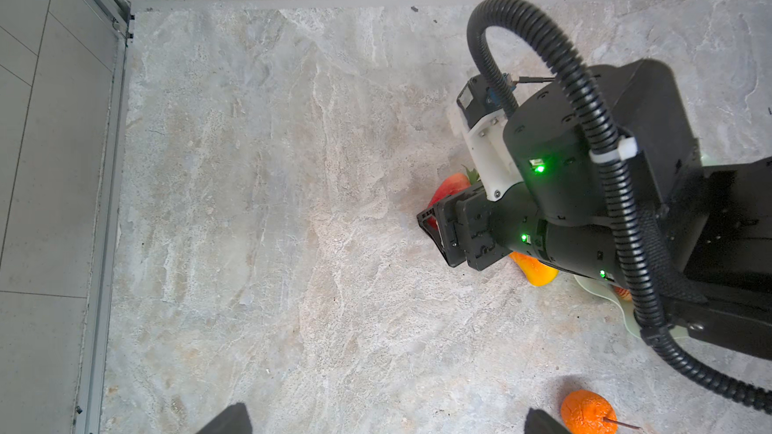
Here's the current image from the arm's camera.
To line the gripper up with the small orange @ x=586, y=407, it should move 206 mm to the right and 203 mm down.
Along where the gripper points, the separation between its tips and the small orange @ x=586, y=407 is 141 mm.
